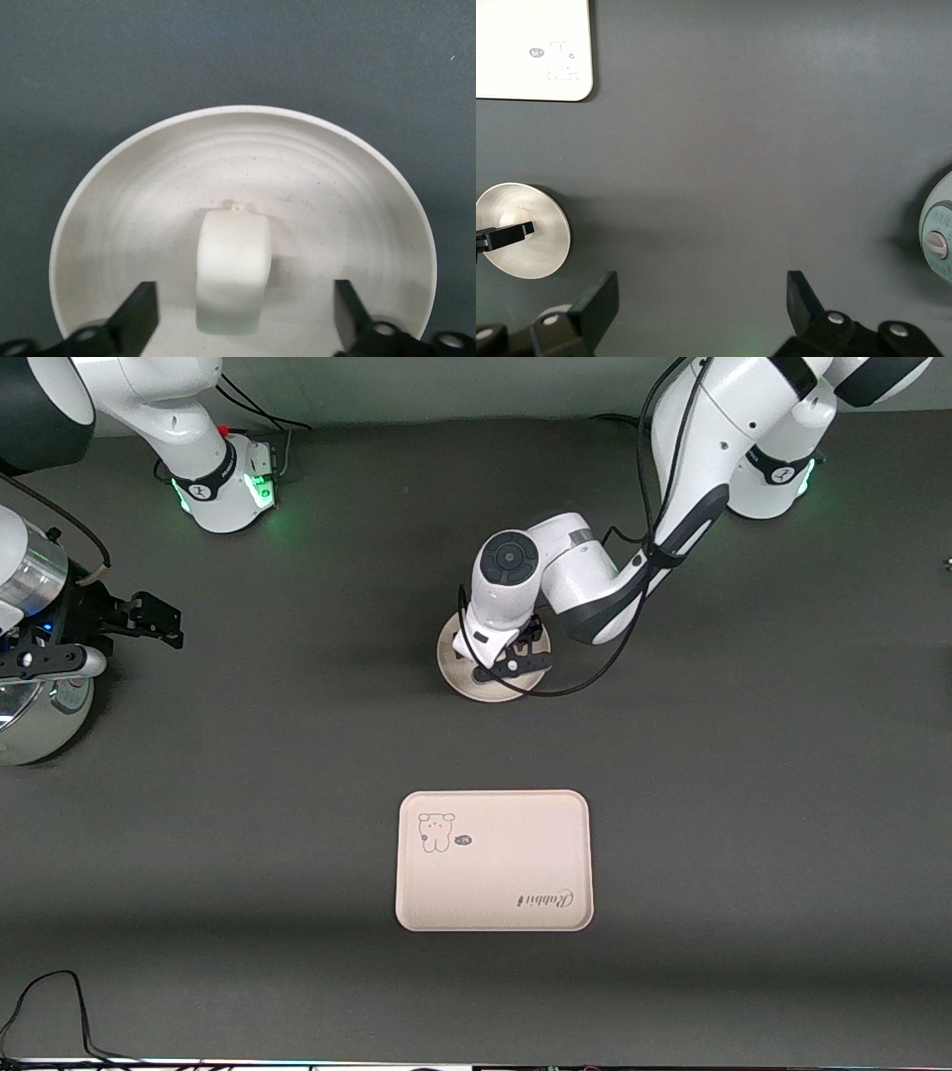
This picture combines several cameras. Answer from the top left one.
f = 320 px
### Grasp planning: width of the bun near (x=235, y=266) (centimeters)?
The true width of the bun near (x=235, y=266) is 3.5 centimeters.

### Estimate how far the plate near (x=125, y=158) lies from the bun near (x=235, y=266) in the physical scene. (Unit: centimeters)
A straight line from the bun near (x=235, y=266) to the plate near (x=125, y=158) would be 7.4 centimeters long.

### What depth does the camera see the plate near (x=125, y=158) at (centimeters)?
The plate near (x=125, y=158) appears at a camera distance of 15.3 centimeters.

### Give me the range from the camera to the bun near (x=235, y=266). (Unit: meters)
The bun near (x=235, y=266) is at a depth of 0.152 meters.

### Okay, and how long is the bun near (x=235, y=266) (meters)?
The object referred to as the bun near (x=235, y=266) is roughly 0.062 meters long.

